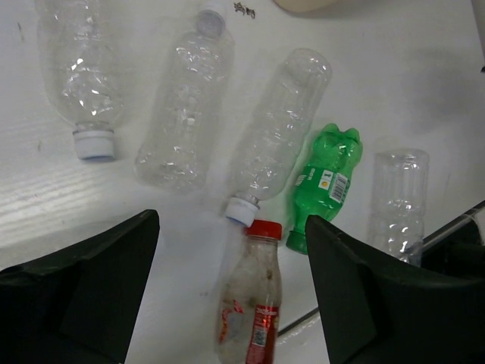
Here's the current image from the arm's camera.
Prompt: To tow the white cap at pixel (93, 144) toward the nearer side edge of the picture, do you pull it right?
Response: no

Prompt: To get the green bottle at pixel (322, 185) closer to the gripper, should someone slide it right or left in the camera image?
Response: left

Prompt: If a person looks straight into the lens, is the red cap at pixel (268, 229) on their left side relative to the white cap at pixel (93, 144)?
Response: yes

